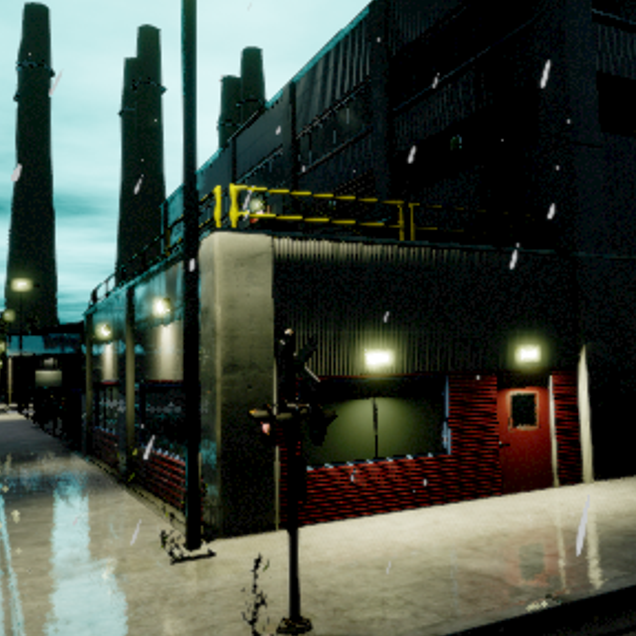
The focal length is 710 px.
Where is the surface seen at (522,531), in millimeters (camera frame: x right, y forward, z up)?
(3200, 10730, -3278)

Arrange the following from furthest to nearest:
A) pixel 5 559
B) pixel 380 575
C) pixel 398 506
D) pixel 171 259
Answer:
pixel 171 259, pixel 398 506, pixel 5 559, pixel 380 575

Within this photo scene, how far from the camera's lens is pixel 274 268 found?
40.2ft

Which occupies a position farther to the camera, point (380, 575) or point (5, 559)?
point (5, 559)

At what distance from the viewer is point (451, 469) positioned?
44.0 ft

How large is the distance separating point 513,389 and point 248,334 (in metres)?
5.89

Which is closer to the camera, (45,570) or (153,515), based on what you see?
(45,570)

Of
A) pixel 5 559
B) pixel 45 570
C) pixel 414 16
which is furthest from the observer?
pixel 414 16

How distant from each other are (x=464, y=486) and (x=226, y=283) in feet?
19.8

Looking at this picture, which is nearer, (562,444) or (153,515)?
(153,515)

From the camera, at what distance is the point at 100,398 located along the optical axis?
25293mm

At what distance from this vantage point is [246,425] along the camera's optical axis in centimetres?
1162

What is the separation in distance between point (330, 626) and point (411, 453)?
6.22m

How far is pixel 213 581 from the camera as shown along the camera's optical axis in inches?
357

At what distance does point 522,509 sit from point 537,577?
411cm

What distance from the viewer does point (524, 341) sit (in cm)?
1438

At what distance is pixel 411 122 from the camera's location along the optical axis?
70.9 ft

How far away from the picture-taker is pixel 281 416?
22.3ft

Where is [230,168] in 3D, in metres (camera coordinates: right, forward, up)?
(-4.38, 37.70, 7.91)

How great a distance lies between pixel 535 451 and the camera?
14.4 metres

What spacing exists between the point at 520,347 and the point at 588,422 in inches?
93.0

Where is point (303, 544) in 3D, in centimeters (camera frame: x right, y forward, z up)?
(-15, 1072, -336)

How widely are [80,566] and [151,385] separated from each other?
737 centimetres
